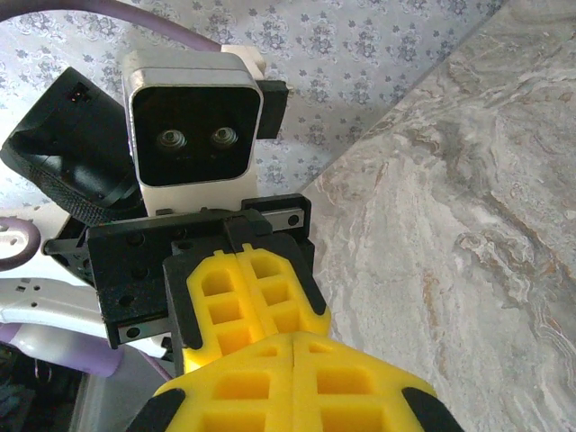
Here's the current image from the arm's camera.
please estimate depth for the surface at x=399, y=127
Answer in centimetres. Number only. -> 59.7
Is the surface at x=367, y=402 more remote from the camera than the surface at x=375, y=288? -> Nope.
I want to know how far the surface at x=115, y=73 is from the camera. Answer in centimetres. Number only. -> 55.2
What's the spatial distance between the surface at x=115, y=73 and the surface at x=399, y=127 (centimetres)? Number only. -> 47.0
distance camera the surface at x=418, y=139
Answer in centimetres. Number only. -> 55.0
